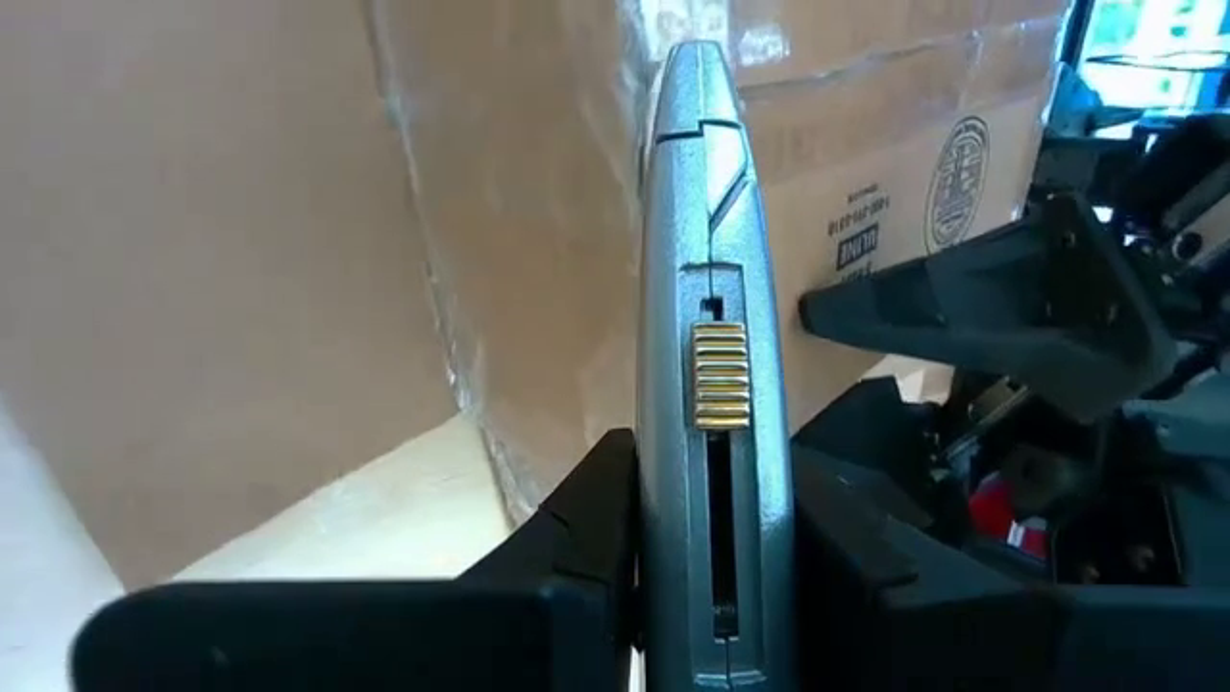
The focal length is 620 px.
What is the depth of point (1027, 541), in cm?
22.6
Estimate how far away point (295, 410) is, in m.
0.181
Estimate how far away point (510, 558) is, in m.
0.062
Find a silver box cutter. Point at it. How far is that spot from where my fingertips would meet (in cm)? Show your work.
Where the fingertips would meet: pixel (678, 460), depth ≈ 11.0 cm
Silver box cutter: pixel (712, 402), depth ≈ 7.5 cm
Ahead = object depth - fingertip depth = 7.5 - 11.0 = -3.5 cm
Right of the fingertips ≈ 0.1 cm
Down from the fingertips ≈ -1.3 cm
Straight-line distance = √(ahead² + right² + down²) = √((-3.5)² + 0.1² + (-1.3)²) = 3.7 cm
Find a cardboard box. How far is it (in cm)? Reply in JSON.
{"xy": [894, 172], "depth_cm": 20.4}
